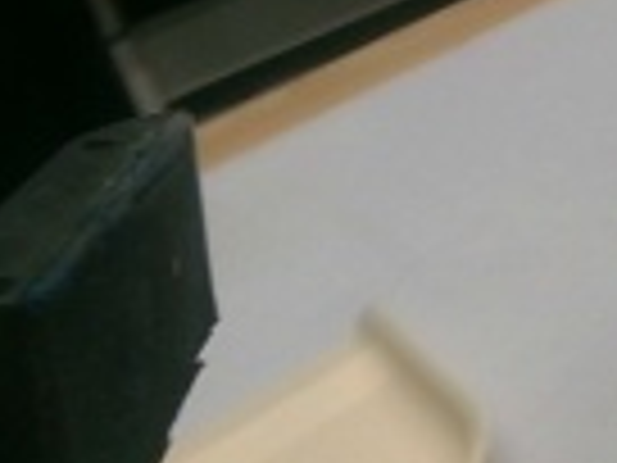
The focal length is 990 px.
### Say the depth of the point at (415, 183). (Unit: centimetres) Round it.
~36 cm.

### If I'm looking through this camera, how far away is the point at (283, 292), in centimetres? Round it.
~33 cm.

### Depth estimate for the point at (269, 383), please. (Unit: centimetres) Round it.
~30 cm.

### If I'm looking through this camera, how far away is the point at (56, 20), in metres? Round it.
~1.77 m.

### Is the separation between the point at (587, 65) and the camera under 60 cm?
Yep.

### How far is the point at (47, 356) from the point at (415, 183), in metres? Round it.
~0.29 m.

